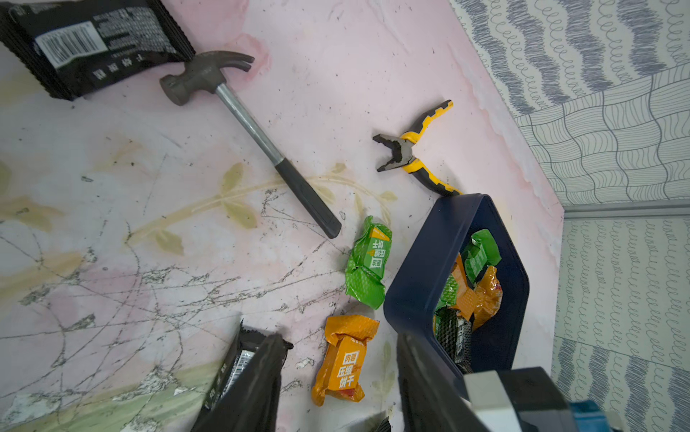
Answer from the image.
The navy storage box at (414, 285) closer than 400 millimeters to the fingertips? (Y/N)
Y
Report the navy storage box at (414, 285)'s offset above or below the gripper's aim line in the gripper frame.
down by 94 millimeters
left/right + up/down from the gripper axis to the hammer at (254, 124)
left by 66 millimeters; up by 59 millimeters
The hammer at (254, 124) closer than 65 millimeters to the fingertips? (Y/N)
N
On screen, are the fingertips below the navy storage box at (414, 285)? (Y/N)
Y
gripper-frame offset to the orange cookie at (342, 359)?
right by 2 millimeters; down by 116 millimeters; forward by 71 millimeters
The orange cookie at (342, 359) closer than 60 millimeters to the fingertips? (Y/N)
N
